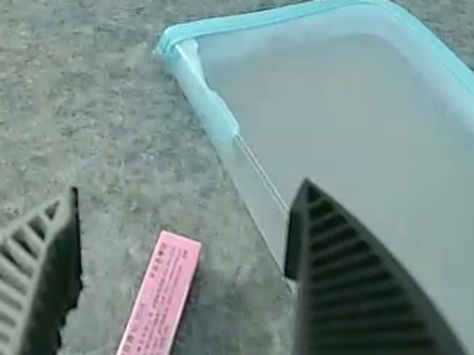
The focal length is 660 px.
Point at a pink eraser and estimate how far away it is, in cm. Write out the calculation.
Location: (153, 320)
Opposite edges: (131, 315), (177, 330)
Apparent span = sqrt((177 - 131)^2 + (330 - 315)^2) = 48 px
Actual span ≈ 1.5 cm
Depth = focal length * actual span / apparent span = 660 * 1.5 / 48 = 20.6 cm
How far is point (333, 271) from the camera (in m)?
0.104
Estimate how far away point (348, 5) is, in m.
0.310
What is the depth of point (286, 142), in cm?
26.8
